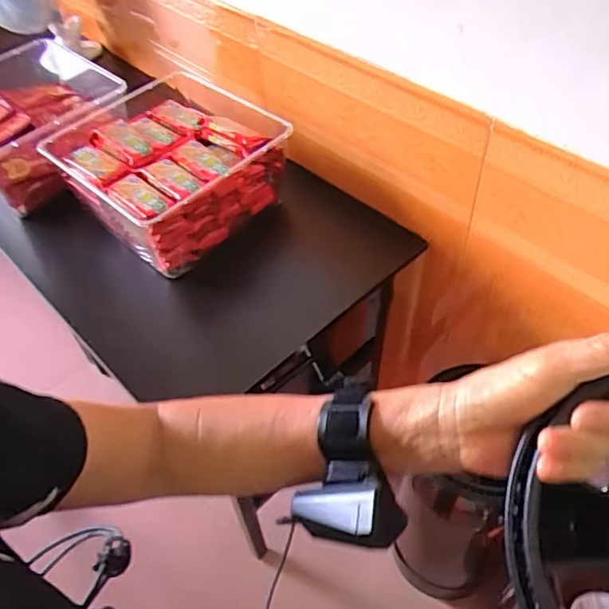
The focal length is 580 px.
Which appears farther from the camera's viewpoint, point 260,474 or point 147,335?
point 147,335

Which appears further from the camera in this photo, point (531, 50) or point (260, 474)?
point (531, 50)

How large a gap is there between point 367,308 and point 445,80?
15.07 inches

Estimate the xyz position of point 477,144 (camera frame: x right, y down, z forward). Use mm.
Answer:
(224, -206, 744)

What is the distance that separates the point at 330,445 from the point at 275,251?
0.612 metres

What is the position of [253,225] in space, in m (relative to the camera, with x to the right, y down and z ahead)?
(-0.084, -0.130, 0.954)

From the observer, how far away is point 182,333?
3.022ft

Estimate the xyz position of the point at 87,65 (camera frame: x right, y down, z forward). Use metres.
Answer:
(-0.391, -0.429, 1.036)

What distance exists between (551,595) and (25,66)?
1.200m

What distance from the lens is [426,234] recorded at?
90.5cm

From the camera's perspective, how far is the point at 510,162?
72.1 cm

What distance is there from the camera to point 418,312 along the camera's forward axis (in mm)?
1130

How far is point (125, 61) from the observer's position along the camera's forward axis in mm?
1255

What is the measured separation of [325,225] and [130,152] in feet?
1.071

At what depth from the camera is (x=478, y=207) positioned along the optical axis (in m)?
0.805

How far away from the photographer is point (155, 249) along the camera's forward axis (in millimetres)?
844

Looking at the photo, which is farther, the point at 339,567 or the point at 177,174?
the point at 339,567

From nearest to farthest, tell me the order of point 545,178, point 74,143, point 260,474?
point 260,474
point 545,178
point 74,143

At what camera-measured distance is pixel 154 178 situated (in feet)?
2.708

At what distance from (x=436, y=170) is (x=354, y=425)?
1.858 ft

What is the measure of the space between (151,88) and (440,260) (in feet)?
1.929

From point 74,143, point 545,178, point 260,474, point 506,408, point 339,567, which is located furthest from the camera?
point 339,567

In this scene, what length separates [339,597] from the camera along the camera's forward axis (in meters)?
1.289
